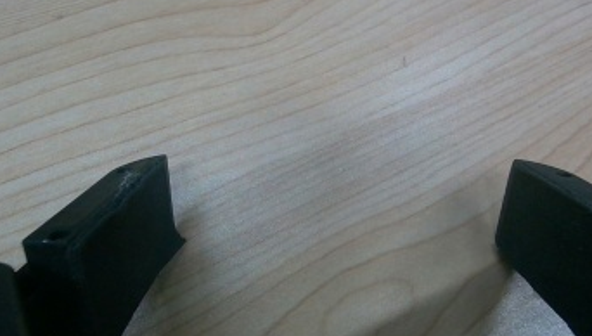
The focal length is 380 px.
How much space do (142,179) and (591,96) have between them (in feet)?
0.44

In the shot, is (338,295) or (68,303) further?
(338,295)

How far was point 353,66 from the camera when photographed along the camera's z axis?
12.4cm

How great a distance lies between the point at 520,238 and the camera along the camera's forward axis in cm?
8.2

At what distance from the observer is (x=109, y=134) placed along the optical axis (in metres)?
0.11

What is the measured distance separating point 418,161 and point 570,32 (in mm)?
80

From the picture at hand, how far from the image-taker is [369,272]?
0.313 feet

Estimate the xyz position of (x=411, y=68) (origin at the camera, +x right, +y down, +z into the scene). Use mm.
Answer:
(38, -33, 124)

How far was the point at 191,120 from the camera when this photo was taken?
0.12 m

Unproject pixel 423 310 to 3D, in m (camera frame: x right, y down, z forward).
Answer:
(0.031, 0.035, 0.091)

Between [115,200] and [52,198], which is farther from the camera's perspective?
[52,198]

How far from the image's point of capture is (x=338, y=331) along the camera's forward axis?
8.9cm

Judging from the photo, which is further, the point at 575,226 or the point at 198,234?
the point at 198,234

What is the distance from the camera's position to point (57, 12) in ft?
0.44

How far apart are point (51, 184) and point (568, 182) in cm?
12.8

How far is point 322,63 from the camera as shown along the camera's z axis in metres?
0.12

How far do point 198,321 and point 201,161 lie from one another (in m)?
0.04

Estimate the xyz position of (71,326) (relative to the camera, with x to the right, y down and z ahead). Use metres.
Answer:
(-0.037, 0.026, 0.063)

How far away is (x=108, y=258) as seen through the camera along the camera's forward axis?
0.07 m

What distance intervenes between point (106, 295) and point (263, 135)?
6.1 cm

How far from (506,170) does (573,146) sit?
24mm
